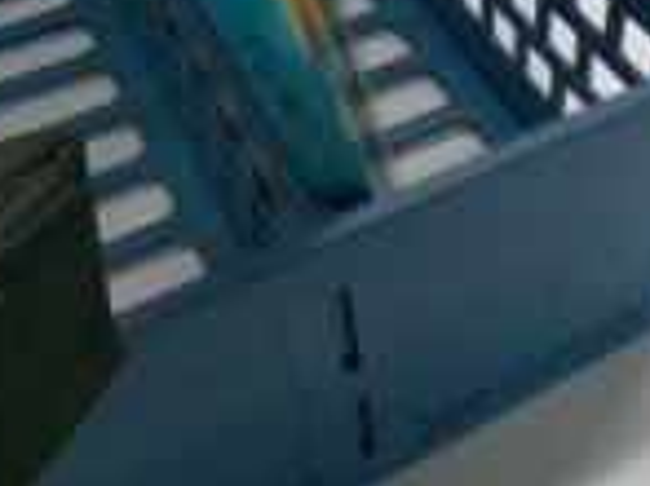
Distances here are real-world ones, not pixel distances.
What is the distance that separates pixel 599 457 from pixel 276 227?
90mm

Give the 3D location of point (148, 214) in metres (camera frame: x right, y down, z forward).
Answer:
(-0.044, -0.008, 0.264)

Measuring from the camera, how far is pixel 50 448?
0.088 metres

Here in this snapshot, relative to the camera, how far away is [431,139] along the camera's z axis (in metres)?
0.267

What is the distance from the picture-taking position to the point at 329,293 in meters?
0.153

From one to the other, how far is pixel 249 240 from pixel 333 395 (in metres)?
0.064

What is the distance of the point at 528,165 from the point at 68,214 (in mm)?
82

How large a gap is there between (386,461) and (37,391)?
0.131m

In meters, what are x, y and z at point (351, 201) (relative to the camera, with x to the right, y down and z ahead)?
(0.005, -0.006, 0.148)

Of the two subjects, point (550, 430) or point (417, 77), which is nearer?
point (550, 430)

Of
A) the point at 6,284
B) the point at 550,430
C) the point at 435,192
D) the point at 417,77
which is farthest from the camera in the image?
the point at 417,77

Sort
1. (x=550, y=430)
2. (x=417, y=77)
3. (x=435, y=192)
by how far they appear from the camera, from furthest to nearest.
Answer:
(x=417, y=77) > (x=550, y=430) > (x=435, y=192)

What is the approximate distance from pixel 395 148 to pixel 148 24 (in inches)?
2.81

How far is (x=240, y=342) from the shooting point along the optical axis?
152 millimetres

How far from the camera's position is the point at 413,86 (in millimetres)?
281

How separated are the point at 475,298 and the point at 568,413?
2.29 inches

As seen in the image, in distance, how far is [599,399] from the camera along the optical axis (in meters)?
0.217

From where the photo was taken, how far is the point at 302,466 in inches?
7.51

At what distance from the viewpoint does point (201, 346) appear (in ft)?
0.486

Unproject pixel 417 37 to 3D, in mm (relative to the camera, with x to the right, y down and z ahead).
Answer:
(29, -62, 289)

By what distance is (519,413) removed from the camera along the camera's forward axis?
0.218 m

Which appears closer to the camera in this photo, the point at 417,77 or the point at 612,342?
the point at 612,342
